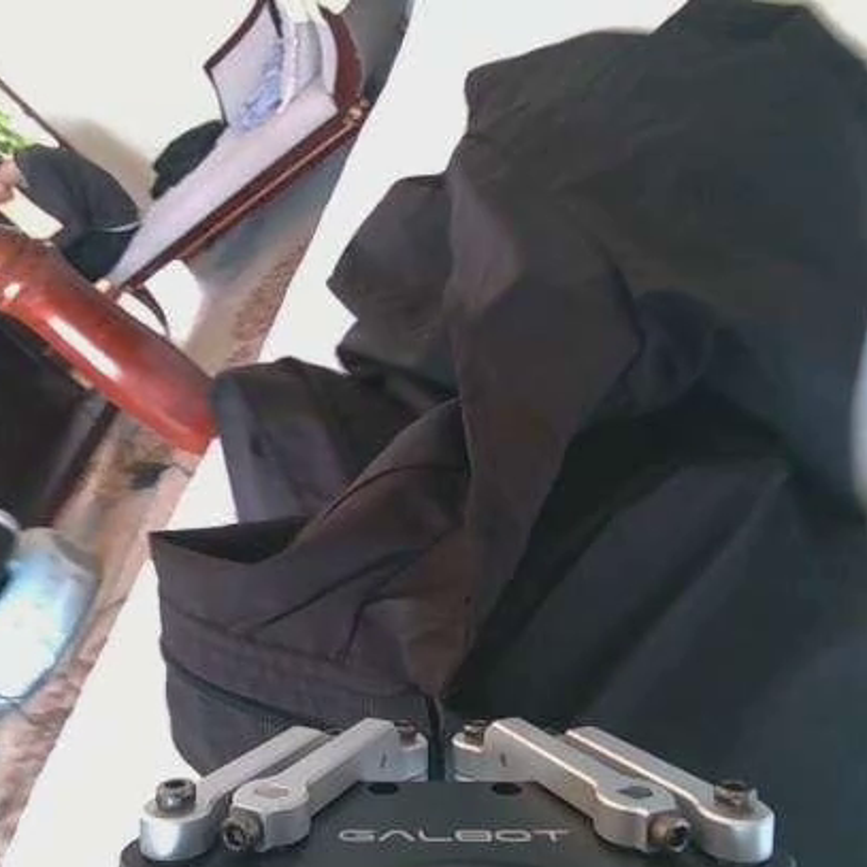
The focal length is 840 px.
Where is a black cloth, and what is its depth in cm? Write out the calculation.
Pixel: (188, 150)
Endpoints: (155, 179), (221, 121)
Span in the image = sqrt((221 - 155)^2 + (179 - 121)^2) = 88 px
Actual span ≈ 42.6 cm
Depth = focal length * actual span / span in the image = 840 * 42.6 / 88 = 406.6 cm
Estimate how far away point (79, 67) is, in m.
3.98
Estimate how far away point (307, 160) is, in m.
3.33
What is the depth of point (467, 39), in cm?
103.2
